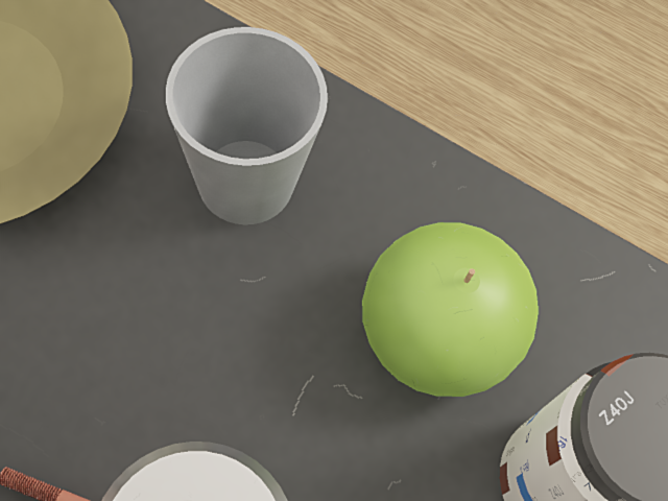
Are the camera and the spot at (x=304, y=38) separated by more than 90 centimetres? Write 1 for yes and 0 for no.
1
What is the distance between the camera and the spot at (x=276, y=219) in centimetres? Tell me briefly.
Roughly 48.2 centimetres from the viewpoint.
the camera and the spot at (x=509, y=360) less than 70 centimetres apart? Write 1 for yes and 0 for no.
1
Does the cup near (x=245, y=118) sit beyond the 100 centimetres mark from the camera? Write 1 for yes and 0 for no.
0
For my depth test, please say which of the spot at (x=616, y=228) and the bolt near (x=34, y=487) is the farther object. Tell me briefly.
The spot at (x=616, y=228), it's more distant.
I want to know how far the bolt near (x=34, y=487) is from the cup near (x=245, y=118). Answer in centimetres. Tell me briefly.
About 20.0 centimetres, straight-line.
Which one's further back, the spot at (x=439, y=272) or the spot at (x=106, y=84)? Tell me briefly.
The spot at (x=106, y=84) is deeper.
